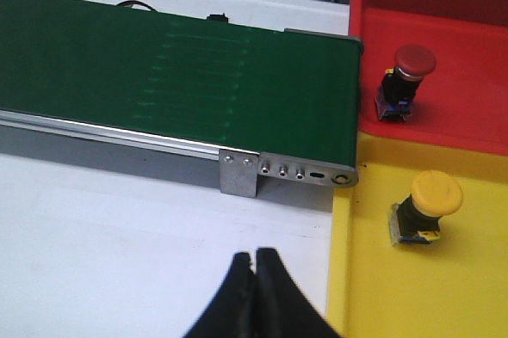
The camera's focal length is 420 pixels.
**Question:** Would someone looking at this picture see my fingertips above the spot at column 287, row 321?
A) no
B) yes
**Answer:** B) yes

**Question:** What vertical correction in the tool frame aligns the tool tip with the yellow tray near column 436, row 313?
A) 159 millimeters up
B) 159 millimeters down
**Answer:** B) 159 millimeters down

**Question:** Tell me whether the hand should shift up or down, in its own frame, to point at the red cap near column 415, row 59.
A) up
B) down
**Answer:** A) up

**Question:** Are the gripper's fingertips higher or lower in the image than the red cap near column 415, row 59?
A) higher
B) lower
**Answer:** B) lower

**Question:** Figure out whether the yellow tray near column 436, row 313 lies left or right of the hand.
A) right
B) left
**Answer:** A) right

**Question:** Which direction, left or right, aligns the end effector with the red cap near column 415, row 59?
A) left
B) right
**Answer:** B) right

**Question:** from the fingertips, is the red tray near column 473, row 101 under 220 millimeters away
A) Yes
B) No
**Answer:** B) No

